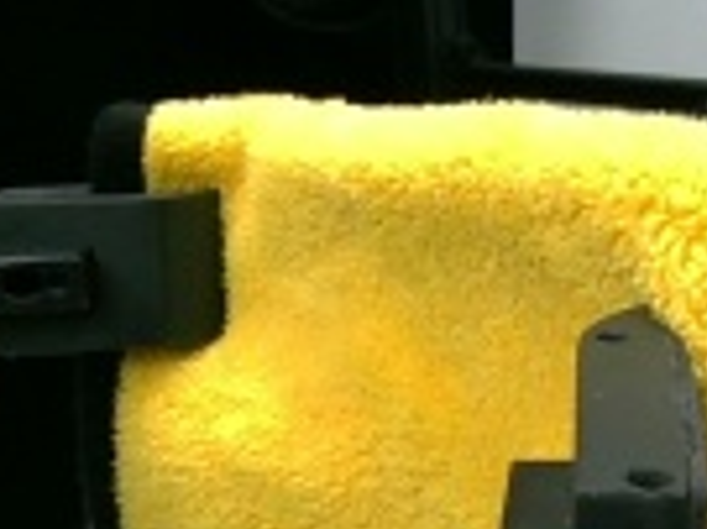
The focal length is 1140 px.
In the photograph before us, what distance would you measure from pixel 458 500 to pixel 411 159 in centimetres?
4.8

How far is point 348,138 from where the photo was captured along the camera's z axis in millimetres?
175

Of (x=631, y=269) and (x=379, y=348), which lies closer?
(x=631, y=269)

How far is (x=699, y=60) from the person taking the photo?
5.305 feet

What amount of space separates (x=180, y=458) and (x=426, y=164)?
6.4 cm

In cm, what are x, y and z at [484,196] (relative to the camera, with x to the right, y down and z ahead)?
(1.7, -0.9, 14.9)

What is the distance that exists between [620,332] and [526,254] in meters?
0.038

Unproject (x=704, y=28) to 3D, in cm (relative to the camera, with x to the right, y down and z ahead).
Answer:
(50.6, -34.4, 159.9)

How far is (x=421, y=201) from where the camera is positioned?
0.525ft

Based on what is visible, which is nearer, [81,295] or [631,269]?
[631,269]

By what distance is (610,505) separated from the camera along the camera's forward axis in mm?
73

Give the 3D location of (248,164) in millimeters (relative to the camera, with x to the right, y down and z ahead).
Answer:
(-15, -15, 189)

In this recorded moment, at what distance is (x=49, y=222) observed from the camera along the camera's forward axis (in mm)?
187

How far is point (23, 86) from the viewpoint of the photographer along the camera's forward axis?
1.478 meters

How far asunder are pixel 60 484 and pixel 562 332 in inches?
68.68

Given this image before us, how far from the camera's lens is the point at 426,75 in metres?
1.638

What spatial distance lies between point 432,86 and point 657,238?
155.1 centimetres

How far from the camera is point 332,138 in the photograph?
177mm

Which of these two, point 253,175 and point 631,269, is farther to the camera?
point 253,175

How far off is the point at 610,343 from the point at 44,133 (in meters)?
1.461

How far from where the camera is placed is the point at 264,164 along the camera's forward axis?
18.6 centimetres
